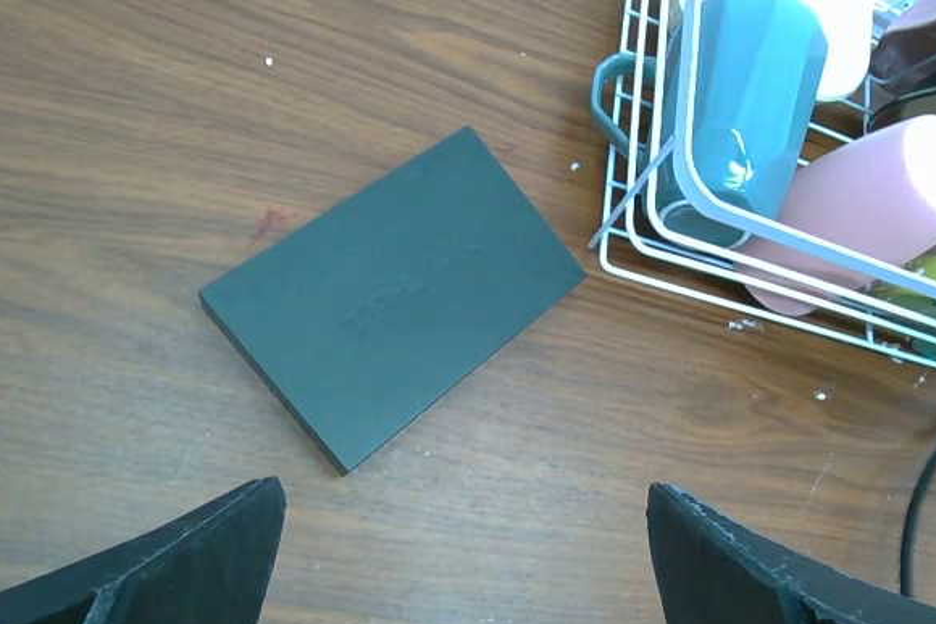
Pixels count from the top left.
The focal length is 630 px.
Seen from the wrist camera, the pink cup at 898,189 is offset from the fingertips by 19.3 centimetres right.
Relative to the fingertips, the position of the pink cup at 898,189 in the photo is higher.
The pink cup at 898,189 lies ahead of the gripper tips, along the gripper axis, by 17.7 centimetres.
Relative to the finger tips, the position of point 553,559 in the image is lower.
